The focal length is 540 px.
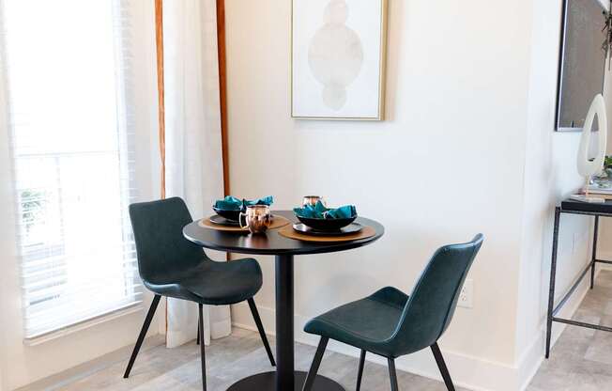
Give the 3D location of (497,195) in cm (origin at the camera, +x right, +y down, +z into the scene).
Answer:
(79, 0, 223)

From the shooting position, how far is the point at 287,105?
2748 mm

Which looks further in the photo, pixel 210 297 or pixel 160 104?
pixel 160 104

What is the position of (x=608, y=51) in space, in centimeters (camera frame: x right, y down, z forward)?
(209, -99, 373)

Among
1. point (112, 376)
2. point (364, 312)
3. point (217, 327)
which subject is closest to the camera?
point (364, 312)

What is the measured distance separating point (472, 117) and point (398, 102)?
0.34 m

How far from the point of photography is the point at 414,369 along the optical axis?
249 cm

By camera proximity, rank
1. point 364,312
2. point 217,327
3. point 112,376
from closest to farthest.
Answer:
point 364,312, point 112,376, point 217,327

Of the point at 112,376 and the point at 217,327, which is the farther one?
the point at 217,327

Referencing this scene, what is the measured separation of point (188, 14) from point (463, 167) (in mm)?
1483

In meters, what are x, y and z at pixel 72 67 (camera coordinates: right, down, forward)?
(-1.04, -0.57, 2.42)

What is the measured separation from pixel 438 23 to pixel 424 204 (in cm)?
77

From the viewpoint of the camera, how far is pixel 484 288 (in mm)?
2309

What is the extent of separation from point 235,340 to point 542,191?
170cm

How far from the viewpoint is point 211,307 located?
2.83m

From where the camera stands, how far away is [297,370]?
2.48 meters

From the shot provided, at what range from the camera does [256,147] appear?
288cm

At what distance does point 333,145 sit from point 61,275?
138cm

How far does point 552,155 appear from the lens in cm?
261

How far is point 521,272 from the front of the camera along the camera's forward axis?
7.38ft

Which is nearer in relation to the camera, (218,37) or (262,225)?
(262,225)

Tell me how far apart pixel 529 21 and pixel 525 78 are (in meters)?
0.22

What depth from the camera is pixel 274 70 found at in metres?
2.77
